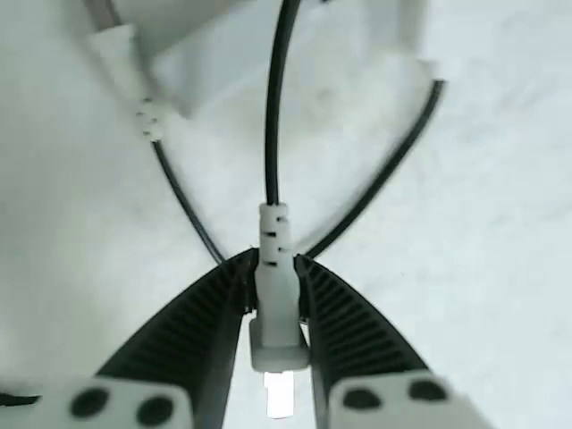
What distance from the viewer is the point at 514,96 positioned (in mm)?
162

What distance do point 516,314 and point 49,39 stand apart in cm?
22.7

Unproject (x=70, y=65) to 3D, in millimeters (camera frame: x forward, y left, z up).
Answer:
(141, 79, 52)

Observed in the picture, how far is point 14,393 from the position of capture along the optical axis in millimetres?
178

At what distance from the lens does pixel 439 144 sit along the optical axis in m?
0.165

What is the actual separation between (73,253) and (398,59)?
5.82 inches

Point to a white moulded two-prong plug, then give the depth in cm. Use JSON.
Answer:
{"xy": [278, 313], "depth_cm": 11.6}

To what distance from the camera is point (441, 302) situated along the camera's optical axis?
0.189 metres

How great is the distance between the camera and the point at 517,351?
0.204m

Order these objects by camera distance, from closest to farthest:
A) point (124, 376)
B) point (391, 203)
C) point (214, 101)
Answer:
point (124, 376)
point (214, 101)
point (391, 203)

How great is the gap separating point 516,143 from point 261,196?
0.355ft

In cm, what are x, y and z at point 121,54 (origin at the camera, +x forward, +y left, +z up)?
(14.2, 6.1, 5.6)

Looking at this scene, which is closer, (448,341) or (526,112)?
(526,112)

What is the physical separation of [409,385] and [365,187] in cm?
10.0

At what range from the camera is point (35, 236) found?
0.158 metres

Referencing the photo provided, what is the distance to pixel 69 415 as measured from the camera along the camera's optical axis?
6.9cm

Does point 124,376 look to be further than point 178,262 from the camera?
No

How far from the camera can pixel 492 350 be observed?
202 mm
